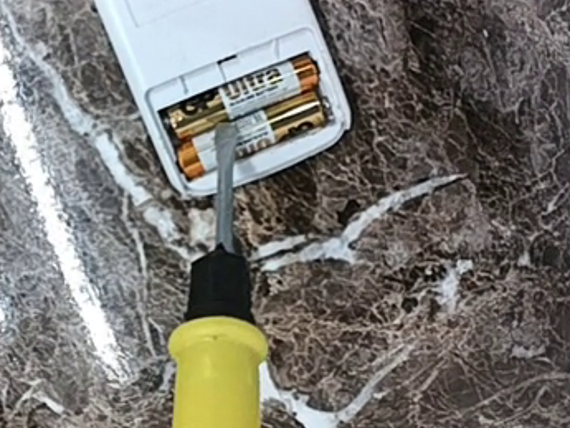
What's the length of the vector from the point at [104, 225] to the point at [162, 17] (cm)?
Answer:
about 6.5 centimetres
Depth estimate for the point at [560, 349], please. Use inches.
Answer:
about 8.0 inches
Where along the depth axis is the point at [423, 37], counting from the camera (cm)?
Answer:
about 16.7 centimetres
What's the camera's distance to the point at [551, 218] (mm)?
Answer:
about 189 millimetres
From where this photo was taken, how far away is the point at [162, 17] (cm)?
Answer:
about 13.9 centimetres
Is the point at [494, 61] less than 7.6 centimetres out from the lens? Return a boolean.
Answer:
false
